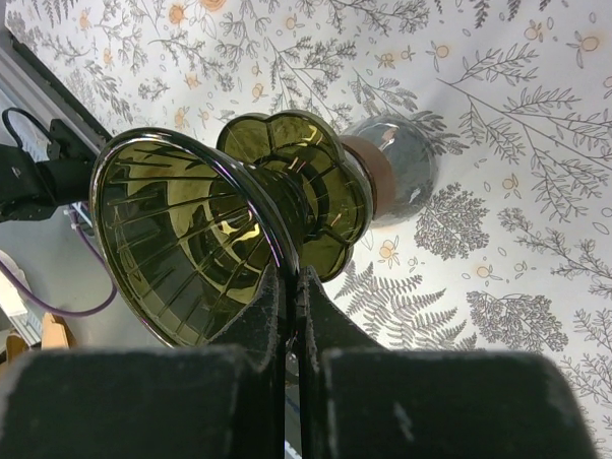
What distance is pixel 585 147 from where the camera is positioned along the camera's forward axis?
0.261 metres

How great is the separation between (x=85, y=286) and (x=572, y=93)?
0.696 meters

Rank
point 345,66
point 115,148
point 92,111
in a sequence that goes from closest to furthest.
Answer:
1. point 115,148
2. point 345,66
3. point 92,111

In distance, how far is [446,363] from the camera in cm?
3.3

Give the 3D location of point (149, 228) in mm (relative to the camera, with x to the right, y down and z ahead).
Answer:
(-74, 0, 187)

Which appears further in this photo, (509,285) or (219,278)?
(509,285)

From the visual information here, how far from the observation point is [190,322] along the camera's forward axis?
19.1cm

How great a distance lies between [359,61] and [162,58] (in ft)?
0.775

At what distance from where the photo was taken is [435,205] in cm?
32.2

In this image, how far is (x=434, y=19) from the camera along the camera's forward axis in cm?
28.5

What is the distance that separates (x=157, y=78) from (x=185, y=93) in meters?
0.048

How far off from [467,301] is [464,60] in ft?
0.613

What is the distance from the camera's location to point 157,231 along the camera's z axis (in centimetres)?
19.0

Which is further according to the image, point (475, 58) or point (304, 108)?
point (304, 108)

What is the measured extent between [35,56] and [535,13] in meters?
0.626

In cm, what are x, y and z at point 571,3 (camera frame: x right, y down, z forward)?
(16.3, -13.9, 24.5)

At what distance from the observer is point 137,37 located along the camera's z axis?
443mm

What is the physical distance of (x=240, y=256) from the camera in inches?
8.33

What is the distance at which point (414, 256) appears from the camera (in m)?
0.343

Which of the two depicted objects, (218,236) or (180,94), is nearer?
(218,236)

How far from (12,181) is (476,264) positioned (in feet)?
1.616

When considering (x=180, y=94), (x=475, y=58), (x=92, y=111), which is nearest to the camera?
(x=475, y=58)

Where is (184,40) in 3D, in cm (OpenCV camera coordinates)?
(-12.7, -19.8, 40.9)
